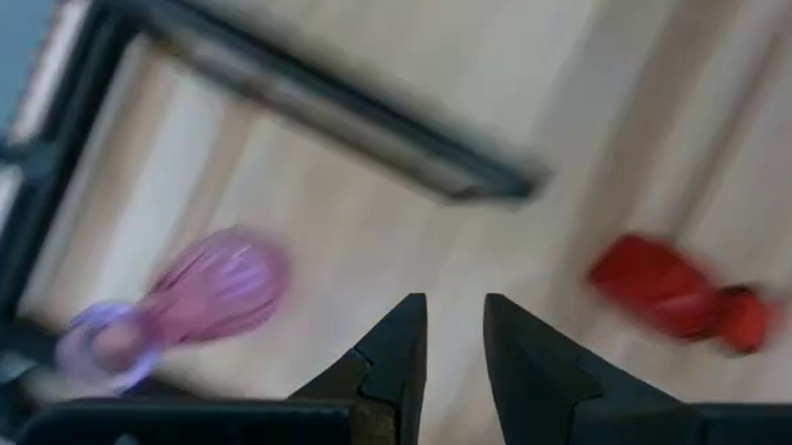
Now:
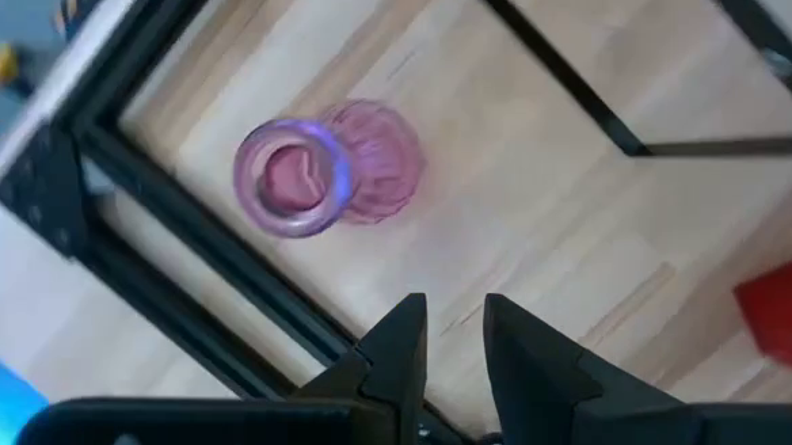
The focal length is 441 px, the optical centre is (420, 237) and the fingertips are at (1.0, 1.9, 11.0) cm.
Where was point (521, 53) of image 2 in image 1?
[336, 154]
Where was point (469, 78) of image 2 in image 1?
[301, 185]
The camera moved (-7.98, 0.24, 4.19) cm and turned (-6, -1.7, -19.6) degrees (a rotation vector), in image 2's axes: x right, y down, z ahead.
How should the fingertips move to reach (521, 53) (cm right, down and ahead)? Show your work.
Match in image 1: (336, 154)
Lens distortion: small
Corrected for the turn = (336, 154) rotated by (6, 1.7, 19.6) degrees = (388, 84)
Shift in x = 388 − 521 = -133 px
Pixels from centre = 388 − 420 = -32 px
Depth = (focal length × move right − pixels from centre × move ahead) / shift = (441 × (-7.98) − (-32) × 4.19) / (-133) = (-3519.18 − (-134.08)) / (-133) = -3385.1 / (-133) = 25.5 cm
Right of the camera = (x − centre x) × depth / focal length = (521 − 420) × 25.5 / 441 = 5.8 cm
Down from the camera = (y − centre y) × depth / focal length = (53 − 237) × 25.5 / 441 = -10.6 cm
Offset = (right, down, depth) − fingertips = (5.8, -10.6, 25.5) − (1.0, 1.9, 11.0) = (4.8, -12.5, 14.5) cm
Would closing now pinch that exact spot? no
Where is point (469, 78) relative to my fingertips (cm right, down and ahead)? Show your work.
Match in image 1: (301, 185)
Lens distortion: small
Corrected for the turn = (301, 185) rotated by (6, 1.7, 19.6) degrees = (345, 103)
Shift in x = 345 − 469 = -124 px
Pixels from centre = 345 − 420 = -75 px
Depth = (focal length × move right − pixels from centre × move ahead) / shift = (441 × (-7.98) − (-75) × 4.19) / (-124) = (-3519.18 − (-314.25)) / (-124) = -3204.93 / (-124) = 25.8 cm
Right of the camera = (x − centre x) × depth / focal length = (469 − 420) × 25.8 / 441 = 2.9 cm
Down from the camera = (y − centre y) × depth / focal length = (78 − 237) × 25.8 / 441 = -9.3 cm
Offset = (right, down, depth) − fingertips = (2.9, -9.3, 25.8) − (1.0, 1.9, 11.0) = (1.9, -11.2, 14.8) cm
Would closing now pinch that exact spot? no
